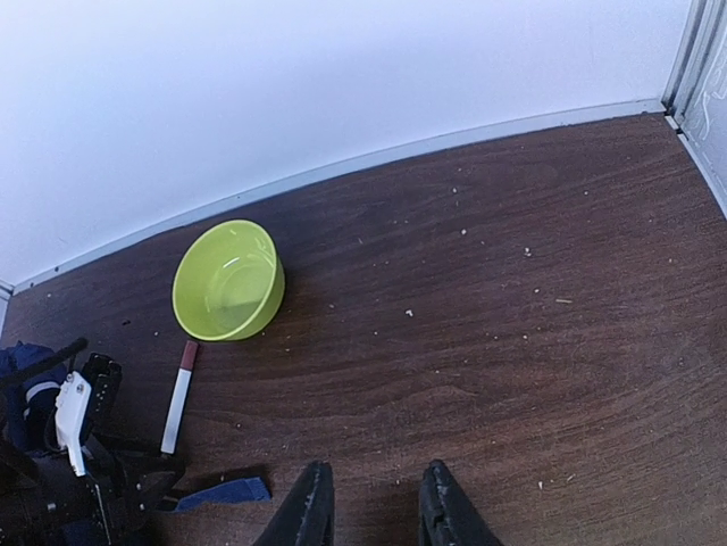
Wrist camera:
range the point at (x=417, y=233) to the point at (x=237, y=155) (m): 0.213
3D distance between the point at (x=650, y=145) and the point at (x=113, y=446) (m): 0.589
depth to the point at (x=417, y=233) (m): 0.344
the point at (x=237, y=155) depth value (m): 0.392
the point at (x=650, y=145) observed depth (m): 0.313
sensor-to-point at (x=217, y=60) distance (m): 0.286
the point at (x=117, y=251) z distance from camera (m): 0.464
